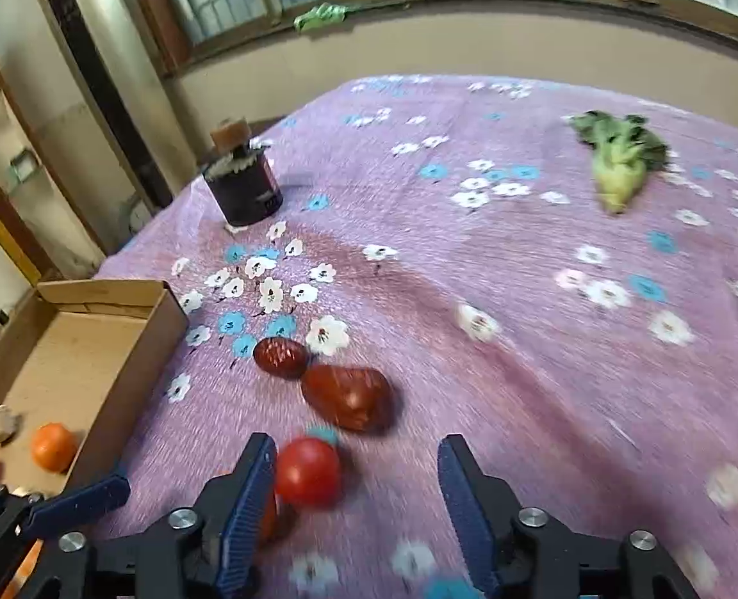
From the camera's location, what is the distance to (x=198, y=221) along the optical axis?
36.0 centimetres

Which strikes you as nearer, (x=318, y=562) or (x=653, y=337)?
(x=318, y=562)

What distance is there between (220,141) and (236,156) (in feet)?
0.07

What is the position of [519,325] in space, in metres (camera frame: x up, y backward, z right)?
(-0.012, -0.193, 0.077)

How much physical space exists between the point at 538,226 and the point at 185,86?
200.1 centimetres

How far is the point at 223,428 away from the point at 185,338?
87 mm

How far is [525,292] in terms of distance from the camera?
0.686 ft

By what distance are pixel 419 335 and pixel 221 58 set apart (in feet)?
5.80

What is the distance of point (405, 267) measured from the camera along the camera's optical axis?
21.8cm

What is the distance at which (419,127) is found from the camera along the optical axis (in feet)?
1.33

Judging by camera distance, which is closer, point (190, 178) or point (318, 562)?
point (318, 562)

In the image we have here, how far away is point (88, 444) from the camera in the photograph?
0.16 meters

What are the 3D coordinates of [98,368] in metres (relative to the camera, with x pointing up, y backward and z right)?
(-0.046, -0.239, -0.200)

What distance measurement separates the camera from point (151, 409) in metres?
0.21

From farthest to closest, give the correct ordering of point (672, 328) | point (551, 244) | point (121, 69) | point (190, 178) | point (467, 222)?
point (190, 178), point (121, 69), point (467, 222), point (551, 244), point (672, 328)

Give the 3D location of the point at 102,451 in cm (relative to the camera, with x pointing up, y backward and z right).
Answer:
(-8.2, -17.2, -15.0)

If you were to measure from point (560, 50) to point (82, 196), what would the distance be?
2.14 metres

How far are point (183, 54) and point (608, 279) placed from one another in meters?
2.12

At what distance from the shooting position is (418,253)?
252 millimetres

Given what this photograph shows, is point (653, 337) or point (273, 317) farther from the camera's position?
point (273, 317)

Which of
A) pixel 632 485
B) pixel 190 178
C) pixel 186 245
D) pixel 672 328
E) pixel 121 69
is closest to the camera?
pixel 632 485

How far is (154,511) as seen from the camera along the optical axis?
0.527 feet

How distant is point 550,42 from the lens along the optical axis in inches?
33.34
